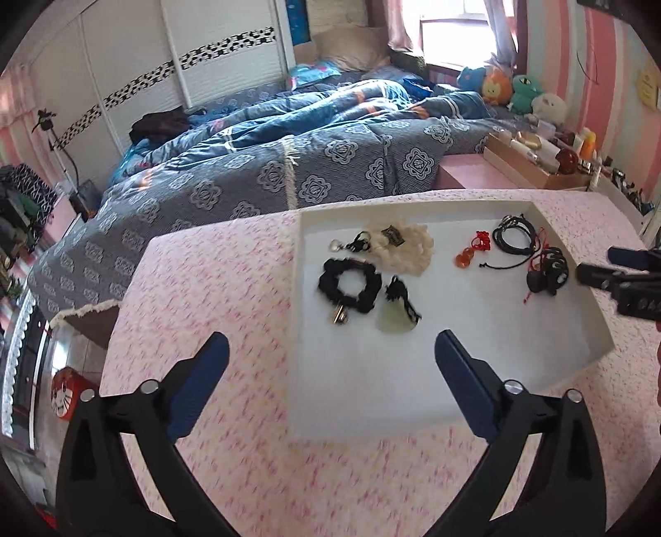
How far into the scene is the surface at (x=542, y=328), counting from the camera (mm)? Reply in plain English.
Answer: The camera is 192 mm from the surface at (x=542, y=328).
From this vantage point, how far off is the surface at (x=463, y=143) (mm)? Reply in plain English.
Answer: Approximately 590 mm.
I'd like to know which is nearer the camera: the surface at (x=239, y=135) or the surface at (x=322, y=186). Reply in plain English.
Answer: Pretty sure it's the surface at (x=322, y=186).
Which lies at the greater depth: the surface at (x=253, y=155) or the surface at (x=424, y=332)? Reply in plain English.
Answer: I'd go with the surface at (x=253, y=155).
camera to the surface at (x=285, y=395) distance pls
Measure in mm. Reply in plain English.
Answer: I'd estimate 191 mm.
